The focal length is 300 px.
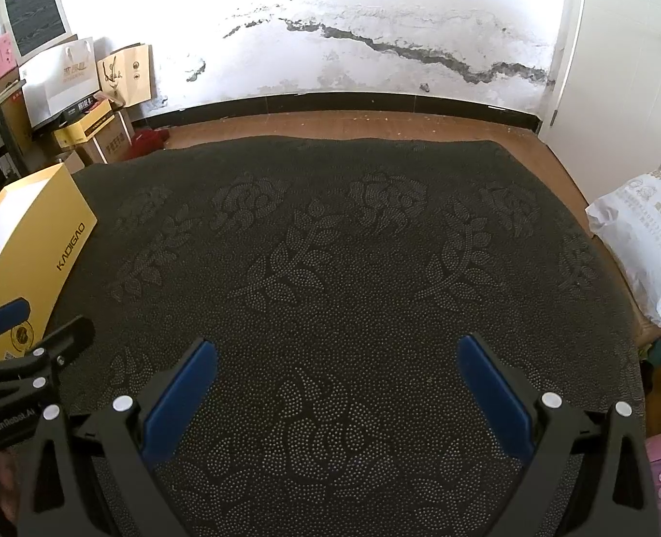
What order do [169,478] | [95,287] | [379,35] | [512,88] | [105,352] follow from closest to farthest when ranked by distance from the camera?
[169,478], [105,352], [95,287], [379,35], [512,88]

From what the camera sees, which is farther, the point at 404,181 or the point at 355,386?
the point at 404,181

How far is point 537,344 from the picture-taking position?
20.9 cm

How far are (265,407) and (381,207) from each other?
23.0cm

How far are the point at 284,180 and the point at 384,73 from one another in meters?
1.281

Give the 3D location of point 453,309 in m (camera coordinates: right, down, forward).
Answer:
(0.105, 0.036, 0.238)

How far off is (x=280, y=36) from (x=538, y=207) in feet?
4.556

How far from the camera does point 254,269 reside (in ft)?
0.888

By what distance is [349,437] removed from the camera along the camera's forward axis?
18.2 cm

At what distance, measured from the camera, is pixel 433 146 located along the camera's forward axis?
39.4 cm

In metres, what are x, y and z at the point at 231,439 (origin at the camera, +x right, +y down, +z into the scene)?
(-0.072, 0.124, 0.180)

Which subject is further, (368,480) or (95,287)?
(95,287)

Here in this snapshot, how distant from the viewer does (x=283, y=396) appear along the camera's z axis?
0.661ft

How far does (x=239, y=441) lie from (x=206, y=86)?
166.5cm

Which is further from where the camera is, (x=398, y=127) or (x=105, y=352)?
(x=398, y=127)

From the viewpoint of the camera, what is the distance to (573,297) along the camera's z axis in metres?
0.232

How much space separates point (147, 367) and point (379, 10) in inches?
60.12

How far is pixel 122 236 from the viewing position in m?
0.306

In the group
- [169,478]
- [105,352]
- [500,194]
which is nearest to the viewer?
[169,478]

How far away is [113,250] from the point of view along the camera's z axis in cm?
29.3

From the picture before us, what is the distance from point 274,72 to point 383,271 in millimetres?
1431

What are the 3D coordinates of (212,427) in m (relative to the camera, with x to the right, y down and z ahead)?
(-0.088, 0.119, 0.185)

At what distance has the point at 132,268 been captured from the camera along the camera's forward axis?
0.276 metres
